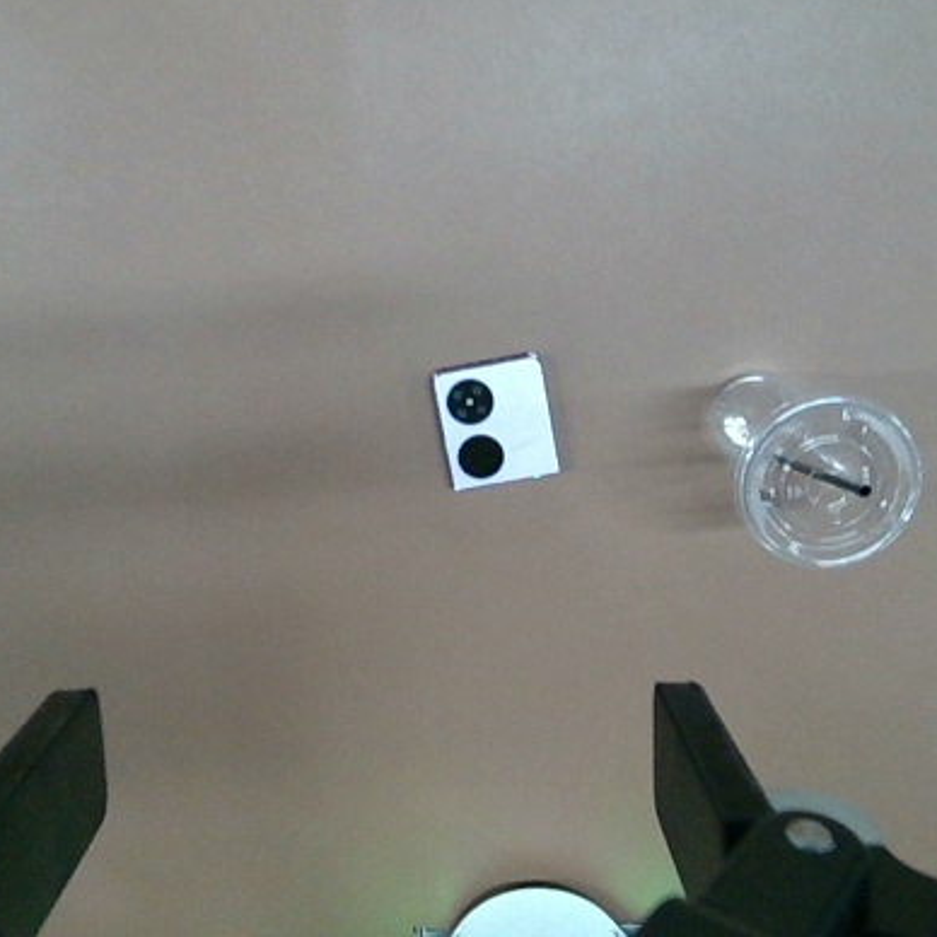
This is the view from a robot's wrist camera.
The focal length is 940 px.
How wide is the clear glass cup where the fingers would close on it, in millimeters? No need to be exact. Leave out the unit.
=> 99
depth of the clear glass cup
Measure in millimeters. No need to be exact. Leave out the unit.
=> 510
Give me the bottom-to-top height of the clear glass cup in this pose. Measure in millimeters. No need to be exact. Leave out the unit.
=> 164
